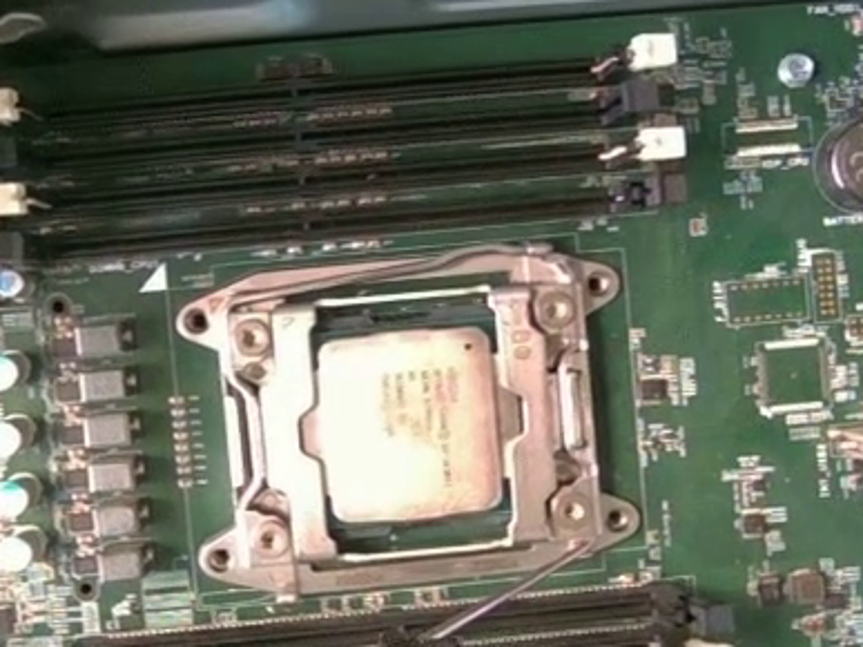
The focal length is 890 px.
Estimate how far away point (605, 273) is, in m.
0.207
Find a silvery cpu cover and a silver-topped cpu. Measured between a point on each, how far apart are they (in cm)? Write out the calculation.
Silvery cpu cover: pixel (270, 442), depth ≈ 20.0 cm
Silver-topped cpu: pixel (411, 420), depth ≈ 19.9 cm
Difference in the image plane ≈ 3.2 cm
Depth difference = 20.0 - 19.9 = 0.1 cm
Straight-line distance = sqrt(difference in the image plane^2 + depth difference^2) = sqrt(3.2^2 + 0.1^2) = 3.2 cm
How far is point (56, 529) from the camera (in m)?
0.205
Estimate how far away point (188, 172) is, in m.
0.204
